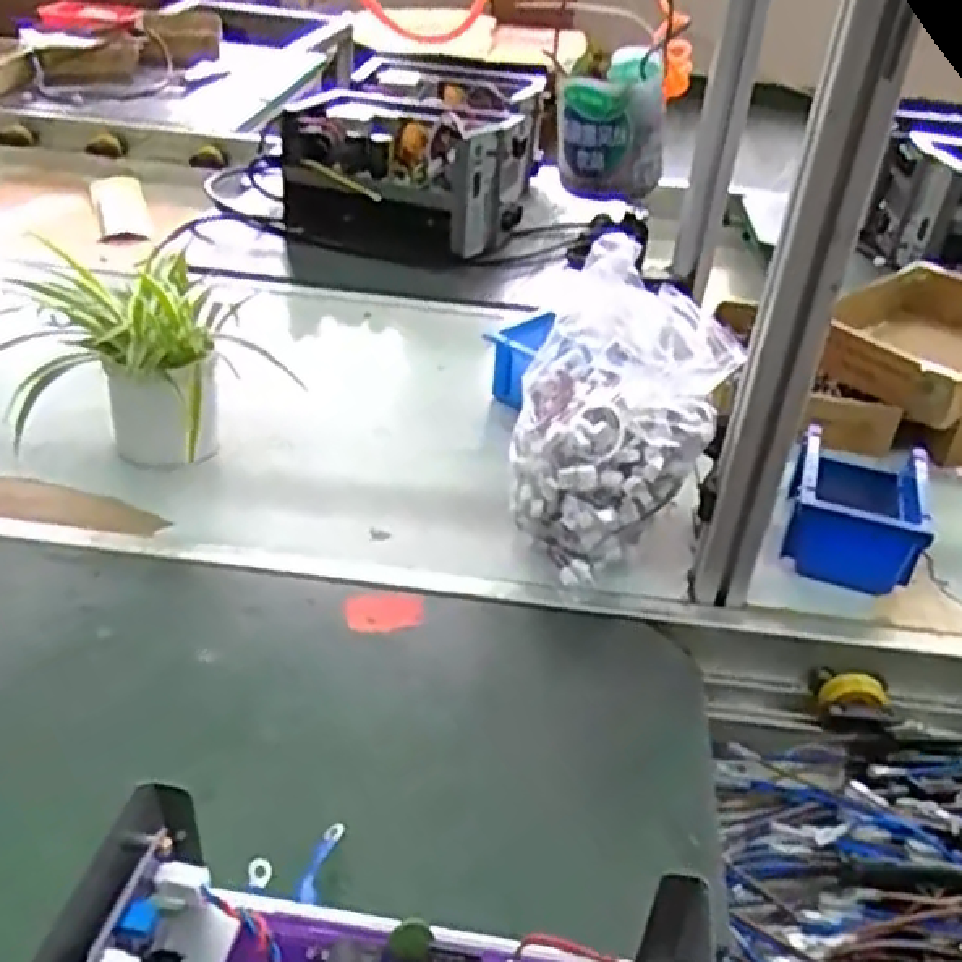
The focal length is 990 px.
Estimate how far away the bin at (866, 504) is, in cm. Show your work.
Edge pixels: (915, 448), (882, 595)
Actual span ≈ 12.5 cm
Span in pixels = sqrt((915 - 882)^2 + (595 - 448)^2) = 151 px
Depth = focal length * actual span / span in pixels = 990 * 12.5 / 151 = 82.0 cm
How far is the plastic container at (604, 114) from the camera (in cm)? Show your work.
Edge pixels: (625, 46), (625, 201)
Actual span ≈ 8.9 cm
Span in pixels = 201 - 46 = 155 px
Depth = focal length * actual span / span in pixels = 990 * 8.9 / 155 = 56.8 cm
